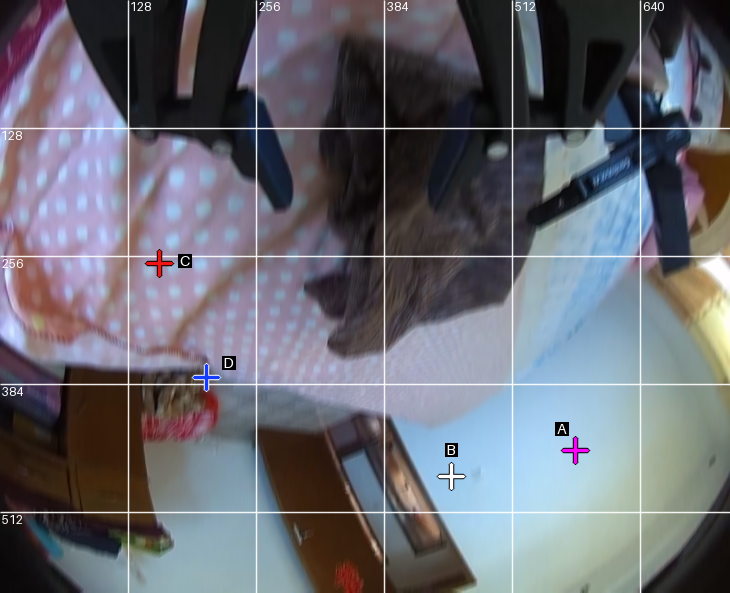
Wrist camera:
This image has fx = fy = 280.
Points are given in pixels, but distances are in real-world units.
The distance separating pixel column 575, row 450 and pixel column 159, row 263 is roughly 2.57 m.
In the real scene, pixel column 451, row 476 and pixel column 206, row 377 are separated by 1.92 m, point to point.
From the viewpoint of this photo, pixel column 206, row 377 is 1.13 m away.
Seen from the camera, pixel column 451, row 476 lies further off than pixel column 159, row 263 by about 1.59 m.
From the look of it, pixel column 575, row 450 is 1.39 m from the camera.
